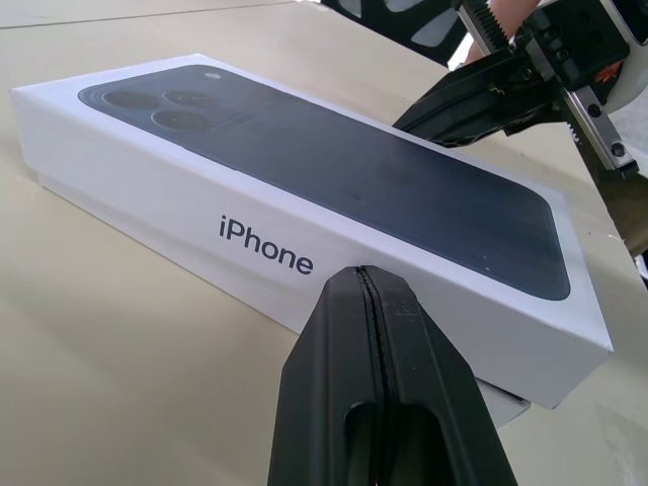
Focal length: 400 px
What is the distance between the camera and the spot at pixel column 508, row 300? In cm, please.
9.5 cm.
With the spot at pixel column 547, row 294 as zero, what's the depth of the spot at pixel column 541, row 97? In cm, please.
7.9 cm.
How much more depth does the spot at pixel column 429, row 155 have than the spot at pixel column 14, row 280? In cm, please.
6.2 cm.
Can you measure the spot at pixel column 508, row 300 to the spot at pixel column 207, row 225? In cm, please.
8.2 cm.
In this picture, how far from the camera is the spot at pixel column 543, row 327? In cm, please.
9.4 cm.
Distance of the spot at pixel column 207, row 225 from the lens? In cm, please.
11.3 cm.
